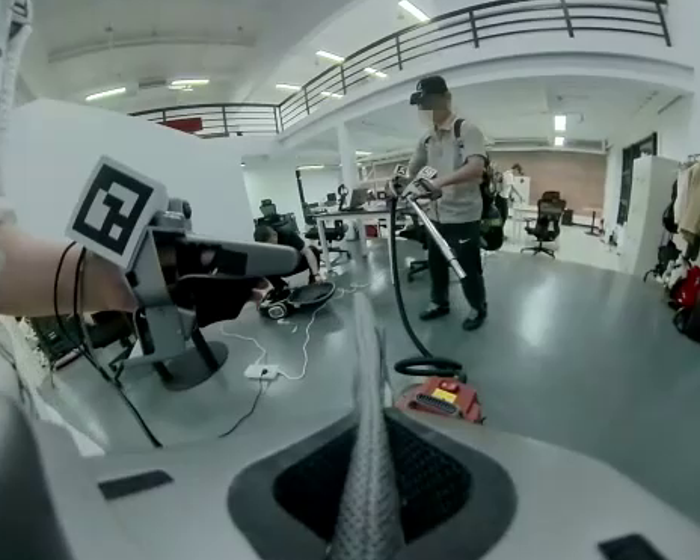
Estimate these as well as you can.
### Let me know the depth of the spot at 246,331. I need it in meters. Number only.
1.946

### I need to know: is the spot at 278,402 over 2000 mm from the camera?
no

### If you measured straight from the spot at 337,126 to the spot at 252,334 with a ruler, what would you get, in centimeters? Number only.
441.6

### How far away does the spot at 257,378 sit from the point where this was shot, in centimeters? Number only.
133.7

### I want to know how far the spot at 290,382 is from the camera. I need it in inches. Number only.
50.3

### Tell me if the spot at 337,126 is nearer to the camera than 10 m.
yes

